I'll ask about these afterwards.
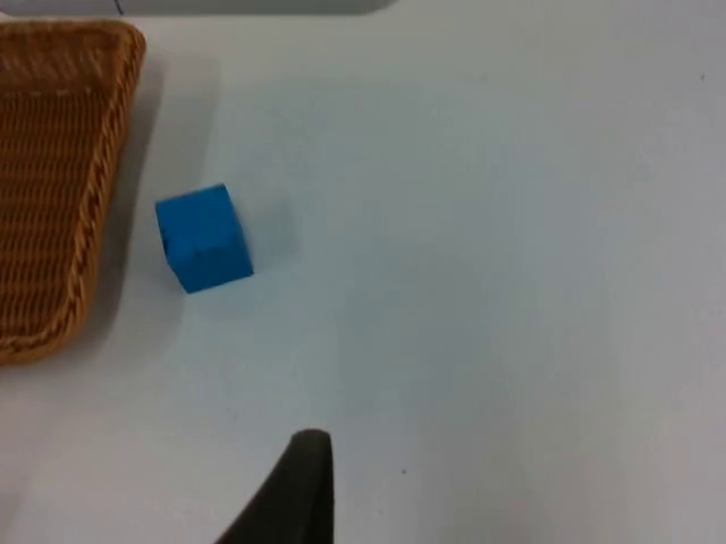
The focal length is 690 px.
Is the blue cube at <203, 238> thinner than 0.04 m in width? No
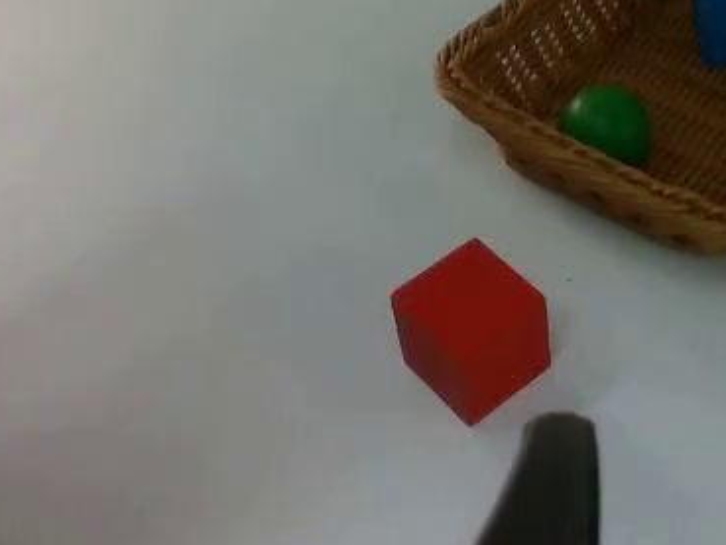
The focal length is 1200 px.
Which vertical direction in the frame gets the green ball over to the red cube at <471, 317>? Down
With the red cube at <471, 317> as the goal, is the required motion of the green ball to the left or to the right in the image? Left
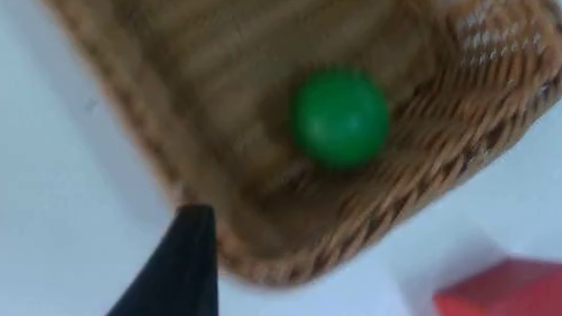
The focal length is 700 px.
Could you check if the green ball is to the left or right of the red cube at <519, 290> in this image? Left
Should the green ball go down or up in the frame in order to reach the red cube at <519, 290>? Down
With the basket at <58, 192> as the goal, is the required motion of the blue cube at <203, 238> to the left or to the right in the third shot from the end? Left
